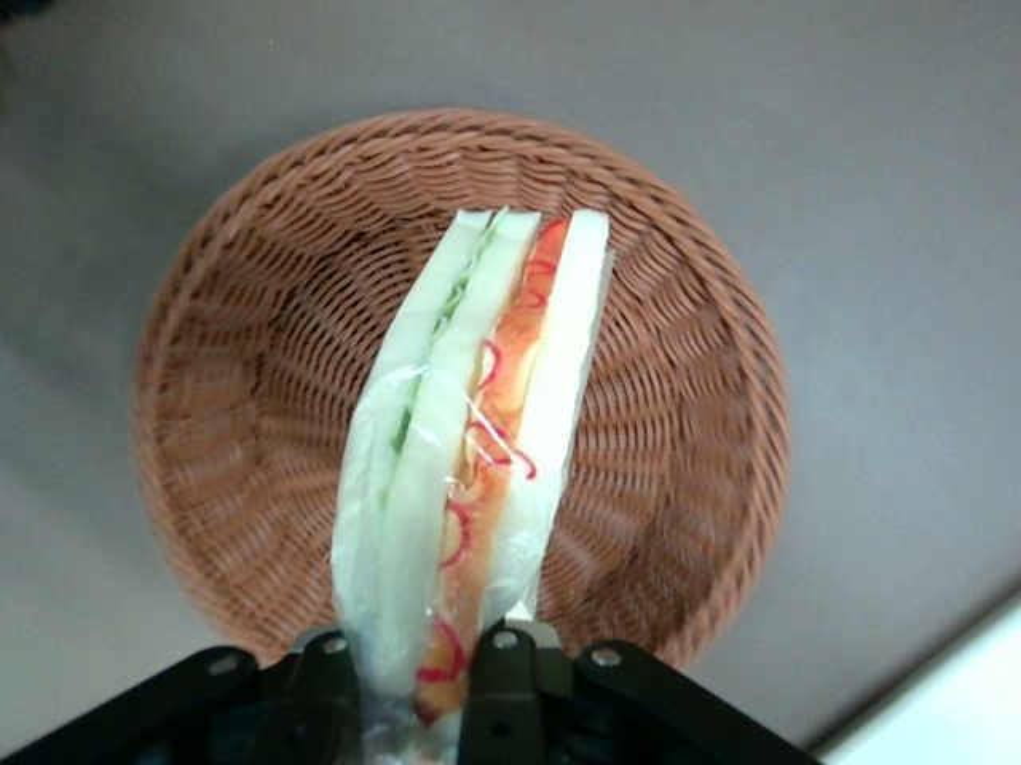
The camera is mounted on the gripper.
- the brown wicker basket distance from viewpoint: 30.4 centimeters.
